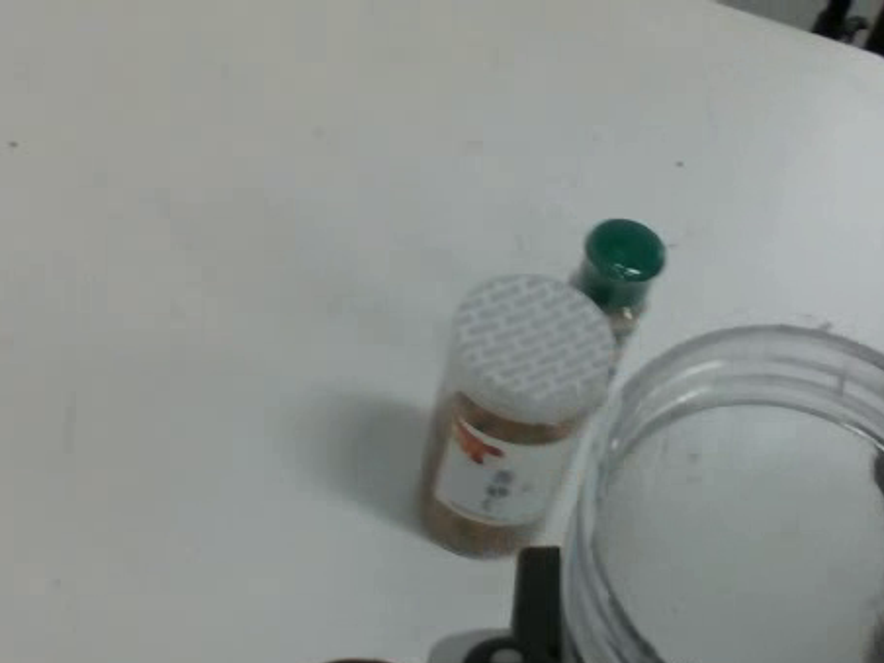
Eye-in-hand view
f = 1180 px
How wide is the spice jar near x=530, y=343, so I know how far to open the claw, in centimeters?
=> 5.5 centimeters, roughly.
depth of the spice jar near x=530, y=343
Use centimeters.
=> Looks like 44.4 centimeters.
